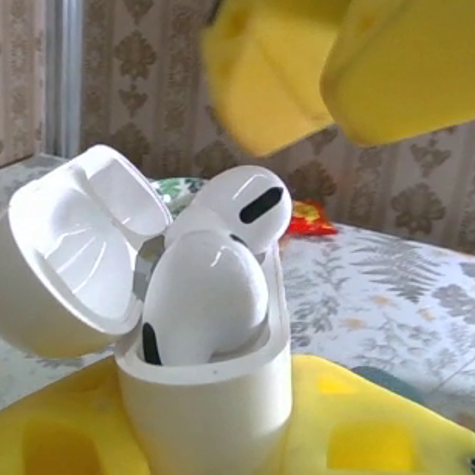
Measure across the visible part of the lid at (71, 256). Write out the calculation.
Real span ≈ 2.1 cm
Opposite edges: (27, 184), (120, 335)
Span in the image = sqrt((120 - 27)^2 + (335 - 184)^2) = 177 px
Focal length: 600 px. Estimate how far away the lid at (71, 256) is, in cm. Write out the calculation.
Distance = focal length * real span / span in the image = 600 * 2.1 / 177 = 7.1 cm
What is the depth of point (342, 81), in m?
0.098
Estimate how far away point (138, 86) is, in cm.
88.0
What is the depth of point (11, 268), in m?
0.064
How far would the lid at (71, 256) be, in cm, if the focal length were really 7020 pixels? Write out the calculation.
Distance = focal length * real span / span in the image = 7020 * 2.1 / 177 = 83.3 cm
